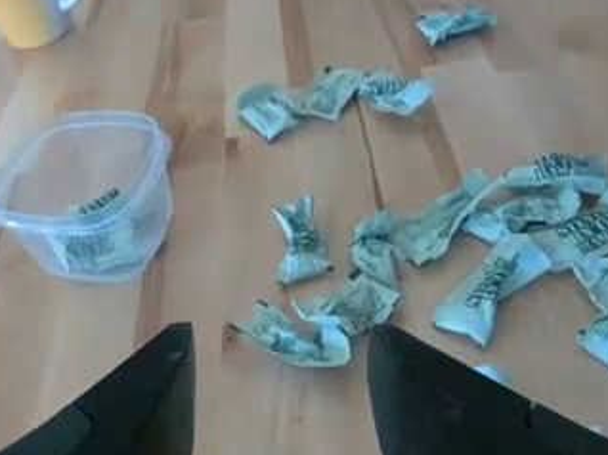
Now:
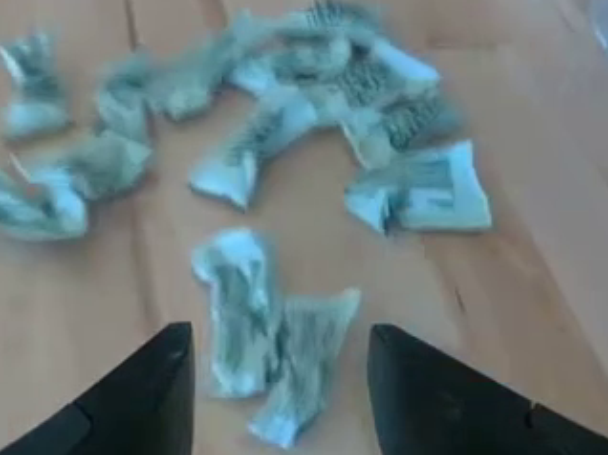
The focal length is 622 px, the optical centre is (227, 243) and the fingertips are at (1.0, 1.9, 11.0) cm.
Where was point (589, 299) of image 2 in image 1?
out of view
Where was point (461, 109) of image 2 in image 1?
out of view
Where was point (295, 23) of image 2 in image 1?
[523, 176]
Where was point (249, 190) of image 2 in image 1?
[487, 329]
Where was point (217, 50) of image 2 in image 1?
[451, 204]
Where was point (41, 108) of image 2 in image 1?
[307, 258]
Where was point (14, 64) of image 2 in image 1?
[284, 221]
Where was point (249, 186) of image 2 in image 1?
[487, 326]
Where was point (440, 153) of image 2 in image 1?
out of view
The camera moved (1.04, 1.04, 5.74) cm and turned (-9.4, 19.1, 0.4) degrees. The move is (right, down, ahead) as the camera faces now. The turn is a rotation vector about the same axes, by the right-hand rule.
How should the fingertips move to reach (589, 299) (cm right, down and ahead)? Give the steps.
Match in image 1: out of view, so can't triangulate
Depth ≈ 21.7 cm
Right of the camera ≈ 12.8 cm
Down from the camera ≈ 2.0 cm
From the fingertips = (right, down, depth) - fingertips = (12.8, 2.0, 21.7) - (1.0, 1.9, 11.0) = (11.8, 0.1, 10.7) cm
Between the fingers? no
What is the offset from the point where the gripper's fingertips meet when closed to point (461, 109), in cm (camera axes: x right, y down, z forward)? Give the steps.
Match in image 1: out of view, so can't triangulate
Depth ≈ 26.5 cm
Right of the camera = (x - centre x) * depth / focal length = (461 - 227) * 26.5 / 622 = 10.0 cm
Down from the camera = (y - centre y) * depth / focal length = (109 - 243) * 26.5 / 622 = -5.7 cm
From the fingertips = (right, down, depth) - fingertips = (10.0, -5.7, 26.5) - (1.0, 1.9, 11.0) = (9.0, -7.6, 15.5) cm
Between the fingers? no
